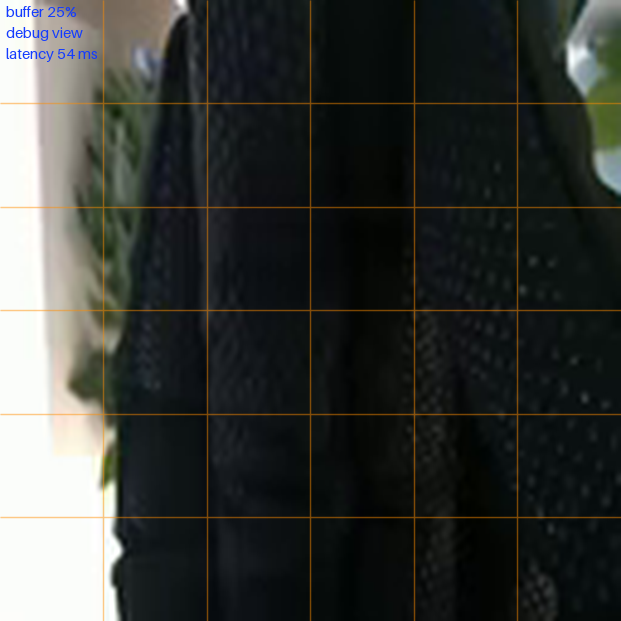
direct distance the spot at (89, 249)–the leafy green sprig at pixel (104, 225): 12cm
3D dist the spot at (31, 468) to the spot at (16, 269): 50cm
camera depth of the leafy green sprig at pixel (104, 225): 256cm
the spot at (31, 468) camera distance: 245cm
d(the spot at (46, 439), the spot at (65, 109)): 82cm
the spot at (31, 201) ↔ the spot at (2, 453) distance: 66cm
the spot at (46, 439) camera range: 243cm
